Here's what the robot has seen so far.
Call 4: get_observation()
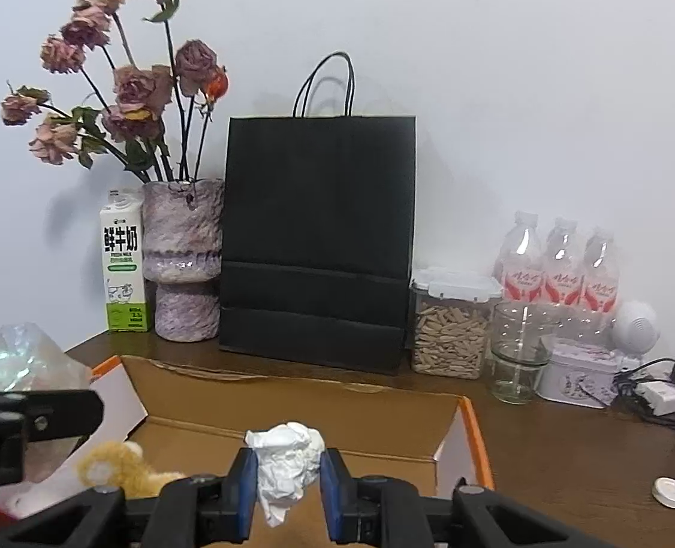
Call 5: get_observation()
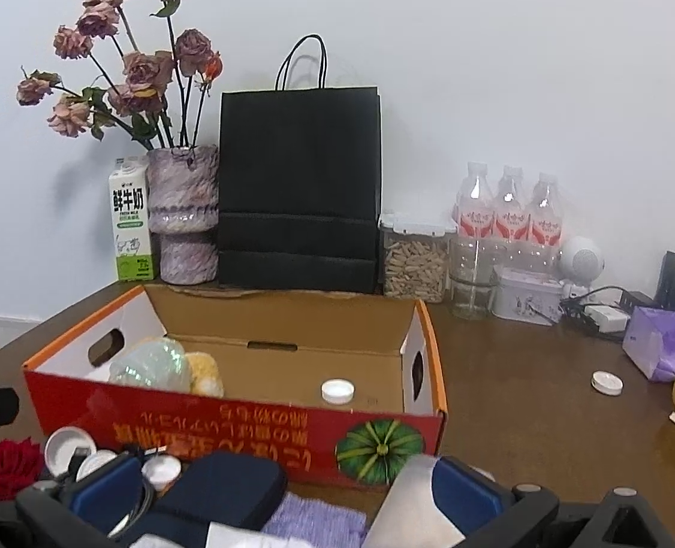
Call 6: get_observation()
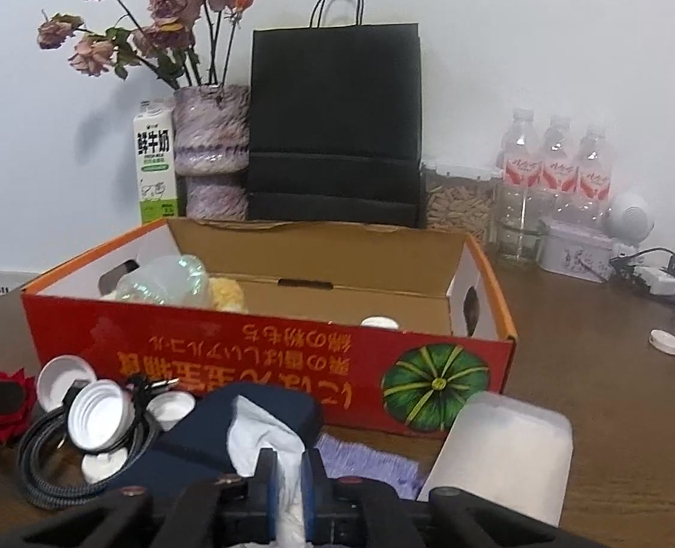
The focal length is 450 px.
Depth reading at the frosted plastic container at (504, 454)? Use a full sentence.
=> The distance between the camera and the frosted plastic container at (504, 454) comes out to 18.1 centimetres.
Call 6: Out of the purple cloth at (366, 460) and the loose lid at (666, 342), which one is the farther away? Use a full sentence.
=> Comparing how far the purple cloth at (366, 460) and the loose lid at (666, 342) are from the camera, the farther is the loose lid.
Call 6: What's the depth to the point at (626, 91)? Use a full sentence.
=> The z-distance from the camera to the point at (626, 91) is 57.8 centimetres.
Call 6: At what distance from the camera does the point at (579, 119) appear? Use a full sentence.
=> The point at (579, 119) sits 61.9 centimetres from the camera.
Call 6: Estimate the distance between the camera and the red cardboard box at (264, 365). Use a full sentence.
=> The depth of the red cardboard box at (264, 365) is 24.4 centimetres.
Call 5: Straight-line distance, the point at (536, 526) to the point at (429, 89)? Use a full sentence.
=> The point at (429, 89) lies at a distance from the point at (536, 526) of about 73.7 centimetres.
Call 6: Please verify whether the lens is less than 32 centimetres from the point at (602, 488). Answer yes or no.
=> yes
